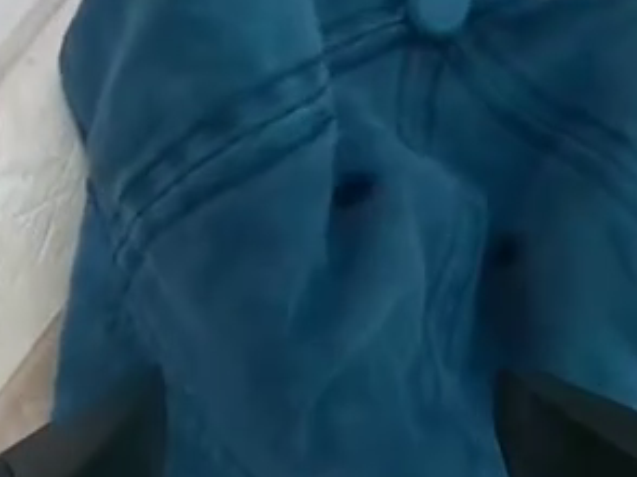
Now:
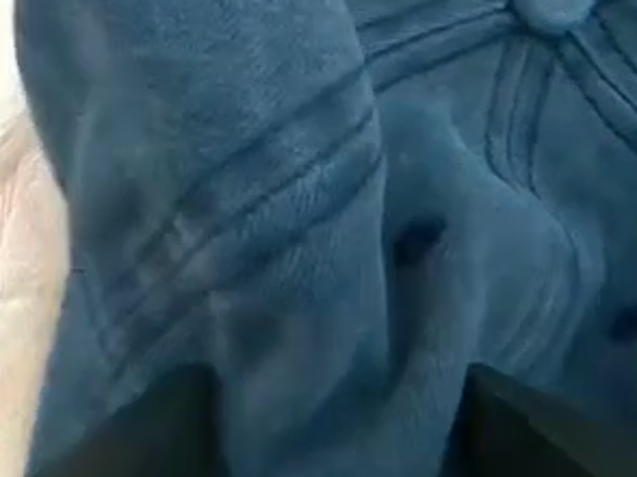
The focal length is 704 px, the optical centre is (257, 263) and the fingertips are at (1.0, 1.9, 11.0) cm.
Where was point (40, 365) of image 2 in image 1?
[27, 235]
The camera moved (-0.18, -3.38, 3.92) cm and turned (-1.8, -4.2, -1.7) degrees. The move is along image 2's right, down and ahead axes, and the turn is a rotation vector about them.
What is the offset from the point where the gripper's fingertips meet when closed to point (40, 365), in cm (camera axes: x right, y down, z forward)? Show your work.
Match in image 1: (27, 235)
Lens distortion: small
Corrected for the turn = (27, 235) rotated by (1.8, 4.2, 1.7) degrees = (84, 208)
Disparity in y = 208 − 365 = -157 px
Pixels from centre = 208 − 263 = -55 px
Depth = (focal length × move down − pixels from centre × move ahead) / disparity = (704 × (-3.38) − (-55) × 3.92) / (-157) = (-2379.52 − (-215.6)) / (-157) = -2163.92 / (-157) = 13.8 cm
Right of the camera = (x − centre x) × depth / focal length = (40 − 257) × 13.8 / 704 = -4.3 cm
Down from the camera = (y − centre y) × depth / focal length = (365 − 263) × 13.8 / 704 = 2.0 cm
From the fingertips = (right, down, depth) − fingertips = (-4.3, 2.0, 13.8) − (1.0, 1.9, 11.0) = (-5.3, 0.1, 2.8) cm
If I closed now, would that point be between the fingertips? no
